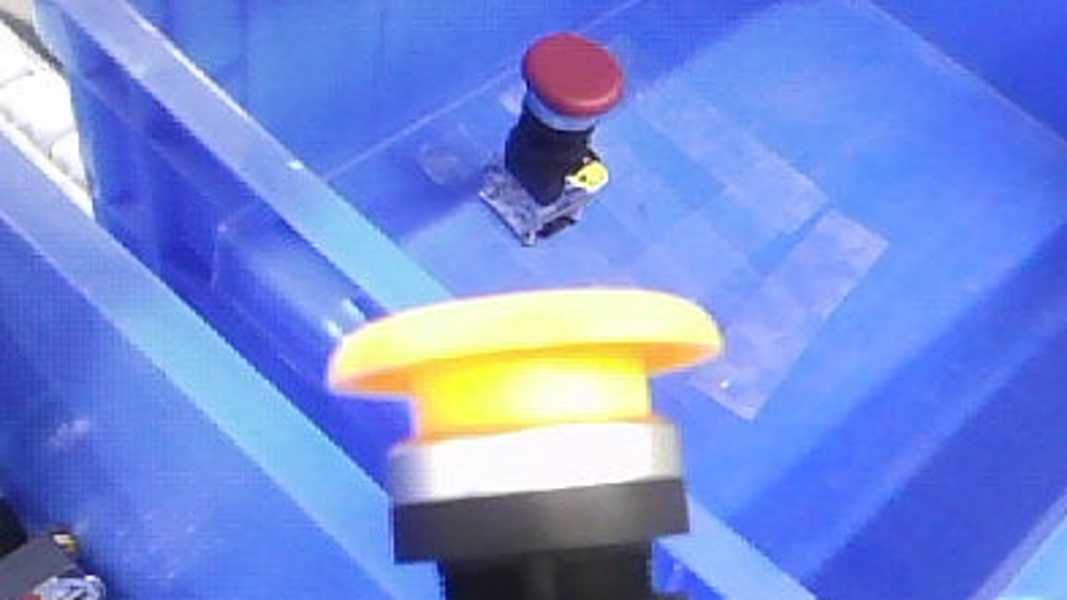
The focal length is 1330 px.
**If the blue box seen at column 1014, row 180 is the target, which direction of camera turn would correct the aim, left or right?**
Right.

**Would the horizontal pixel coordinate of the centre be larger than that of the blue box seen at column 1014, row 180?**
No.

